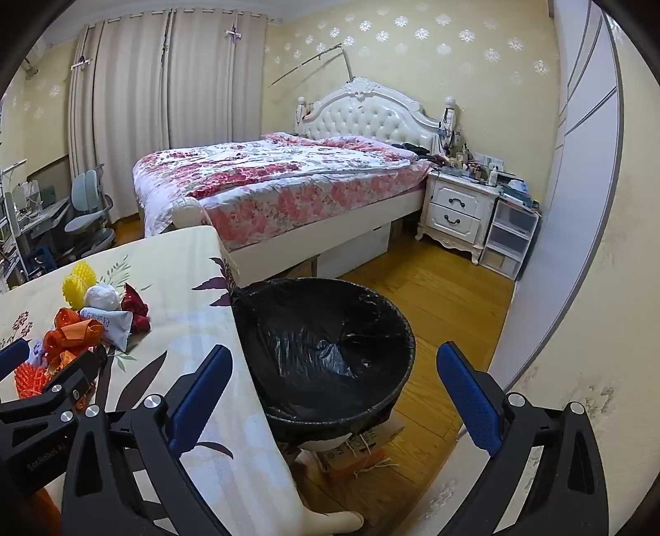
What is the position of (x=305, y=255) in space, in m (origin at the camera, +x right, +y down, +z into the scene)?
(-0.123, -0.098, 1.107)

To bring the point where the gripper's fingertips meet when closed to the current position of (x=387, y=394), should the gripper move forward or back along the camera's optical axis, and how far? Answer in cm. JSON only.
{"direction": "forward", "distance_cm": 12.8}

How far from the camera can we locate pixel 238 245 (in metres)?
0.819

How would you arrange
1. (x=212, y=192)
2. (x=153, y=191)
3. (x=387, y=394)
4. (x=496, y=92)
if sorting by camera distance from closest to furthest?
(x=387, y=394)
(x=212, y=192)
(x=153, y=191)
(x=496, y=92)

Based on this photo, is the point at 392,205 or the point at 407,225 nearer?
the point at 392,205

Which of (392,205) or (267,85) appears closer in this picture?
(392,205)

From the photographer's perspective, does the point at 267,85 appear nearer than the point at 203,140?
No

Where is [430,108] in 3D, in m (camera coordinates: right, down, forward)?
(0.856, -1.483, 1.741)

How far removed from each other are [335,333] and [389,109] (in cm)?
228.7

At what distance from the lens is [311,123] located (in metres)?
2.587

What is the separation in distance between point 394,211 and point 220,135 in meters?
2.457

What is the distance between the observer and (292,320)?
0.431 m

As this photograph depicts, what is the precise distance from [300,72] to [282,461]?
3543 millimetres

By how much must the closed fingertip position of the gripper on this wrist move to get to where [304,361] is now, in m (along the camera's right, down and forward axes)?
(-0.048, 0.102, 0.271)

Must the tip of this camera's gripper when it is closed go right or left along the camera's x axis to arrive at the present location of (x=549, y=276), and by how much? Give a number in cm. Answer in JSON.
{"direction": "right", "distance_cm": 64.6}

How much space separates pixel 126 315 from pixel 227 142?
10.596 feet

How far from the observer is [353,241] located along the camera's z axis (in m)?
1.394

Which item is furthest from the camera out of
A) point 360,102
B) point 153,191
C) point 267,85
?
point 267,85

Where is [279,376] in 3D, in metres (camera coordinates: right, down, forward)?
(-0.081, 0.149, 0.358)

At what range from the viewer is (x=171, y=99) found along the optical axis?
6.092 ft

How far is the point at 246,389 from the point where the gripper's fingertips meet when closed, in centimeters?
11.7

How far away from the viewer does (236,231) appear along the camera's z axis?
78.7cm

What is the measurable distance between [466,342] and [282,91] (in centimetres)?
350.3

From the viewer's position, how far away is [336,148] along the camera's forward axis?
1.799 m

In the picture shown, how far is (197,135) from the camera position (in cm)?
233.5

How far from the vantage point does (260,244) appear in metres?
0.893

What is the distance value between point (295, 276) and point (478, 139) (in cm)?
182.8
